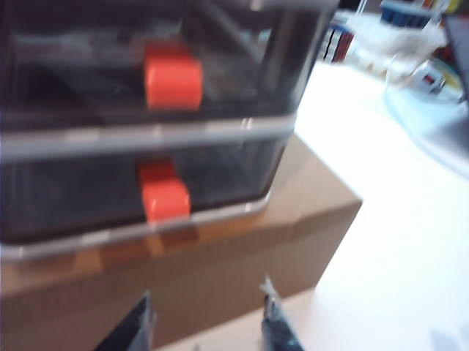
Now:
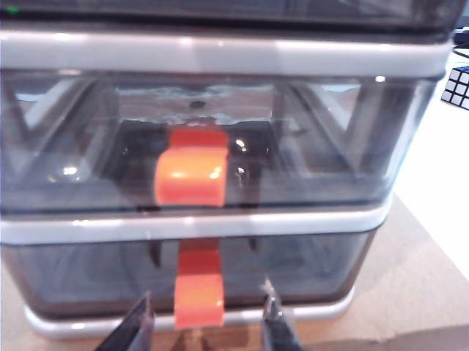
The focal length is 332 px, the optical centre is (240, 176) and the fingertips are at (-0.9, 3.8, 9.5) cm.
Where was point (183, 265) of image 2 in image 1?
[147, 176]
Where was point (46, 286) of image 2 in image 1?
[12, 211]
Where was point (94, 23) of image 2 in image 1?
out of view
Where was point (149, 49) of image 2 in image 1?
out of view
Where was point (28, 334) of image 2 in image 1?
out of view
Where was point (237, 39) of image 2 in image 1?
out of view
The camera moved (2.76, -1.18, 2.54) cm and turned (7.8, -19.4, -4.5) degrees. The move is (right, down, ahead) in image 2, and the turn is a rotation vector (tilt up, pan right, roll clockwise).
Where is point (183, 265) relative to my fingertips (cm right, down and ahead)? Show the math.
In image 1: (147, 176)
Lens distortion: small
With the camera's turn undone = (147, 176) rotated by (-7.8, 19.4, 4.5) degrees = (260, 218)
Disparity in x = 260 − 183 = 77 px
Pixels from centre = 260 − 240 = 20 px
Depth = (focal length × move right − pixels from centre × move ahead) ÷ disparity = (332 × 2.76 − 20 × 2.54) ÷ 77 = (916.32 − 50.8) ÷ 77 = 865.52 ÷ 77 = 11.2 cm
Right of the camera = (x − centre x) × depth ÷ focal length = (183 − 240) × 11.2 ÷ 332 = -1.9 cm
Down from the camera = (y − centre y) × depth ÷ focal length = (265 − 176) × 11.2 ÷ 332 = 3.0 cm
From the fingertips = (right, down, depth) − fingertips = (-1.9, 3.0, 11.2) − (-0.9, 3.8, 9.5) = (-1.0, -0.8, 1.7) cm
Is that point where the fingertips would close? no
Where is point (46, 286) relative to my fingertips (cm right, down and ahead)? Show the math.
In image 1: (12, 211)
Lens distortion: small
With the camera's turn undone = (12, 211) rotated by (-7.8, 19.4, 4.5) degrees = (145, 237)
Disparity in x = 145 − 46 = 99 px
Pixels from centre = 145 − 240 = -95 px
Depth = (focal length × move right − pixels from centre × move ahead) ÷ disparity = (332 × 2.76 − (-95) × 2.54) ÷ 99 = (916.32 − (-241.3)) ÷ 99 = 1157.62 ÷ 99 = 11.7 cm
Right of the camera = (x − centre x) × depth ÷ focal length = (46 − 240) × 11.7 ÷ 332 = -6.8 cm
Down from the camera = (y − centre y) × depth ÷ focal length = (286 − 176) × 11.7 ÷ 332 = 3.9 cm
From the fingertips = (right, down, depth) − fingertips = (-6.8, 3.9, 11.7) − (-0.9, 3.8, 9.5) = (-5.9, 0.1, 2.2) cm
Is that point where the fingertips would close? no
